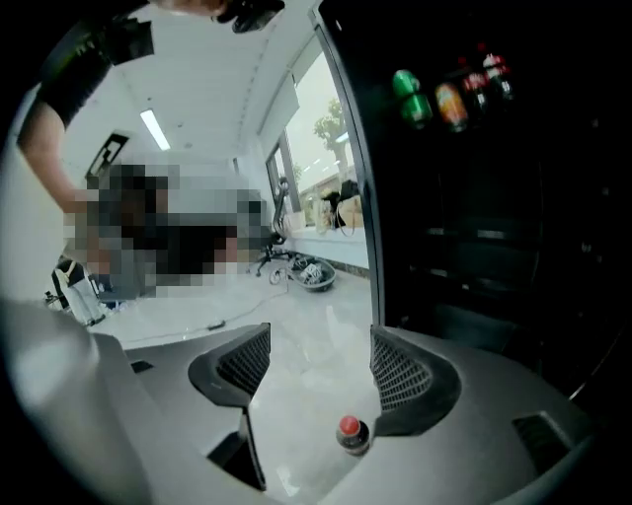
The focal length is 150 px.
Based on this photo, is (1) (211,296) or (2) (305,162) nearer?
(1) (211,296)

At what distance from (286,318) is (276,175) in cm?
271.9

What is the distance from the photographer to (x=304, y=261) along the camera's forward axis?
1543 mm

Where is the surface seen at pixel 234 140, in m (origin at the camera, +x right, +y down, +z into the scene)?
(-2.067, -2.744, 2.896)

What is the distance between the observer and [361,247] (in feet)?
3.44

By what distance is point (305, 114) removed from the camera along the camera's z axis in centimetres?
144.4

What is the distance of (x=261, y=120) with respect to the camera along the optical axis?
2.17 meters

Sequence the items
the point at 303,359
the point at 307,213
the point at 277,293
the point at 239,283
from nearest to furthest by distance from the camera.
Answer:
the point at 303,359
the point at 277,293
the point at 239,283
the point at 307,213

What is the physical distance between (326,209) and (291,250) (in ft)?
3.82

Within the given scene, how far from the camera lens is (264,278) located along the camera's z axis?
1.56m

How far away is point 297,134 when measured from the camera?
5.629 feet

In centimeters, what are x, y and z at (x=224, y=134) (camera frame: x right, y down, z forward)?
(-212.9, -266.3, 254.4)

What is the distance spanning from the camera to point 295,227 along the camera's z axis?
212.3 cm

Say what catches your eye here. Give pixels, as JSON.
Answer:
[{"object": "soda bottle", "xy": [349, 433]}]

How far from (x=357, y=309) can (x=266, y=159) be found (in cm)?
314.1

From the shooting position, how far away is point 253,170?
2.76m

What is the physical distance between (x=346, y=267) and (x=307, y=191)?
1309 mm

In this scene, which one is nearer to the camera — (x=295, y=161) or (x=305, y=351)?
(x=305, y=351)
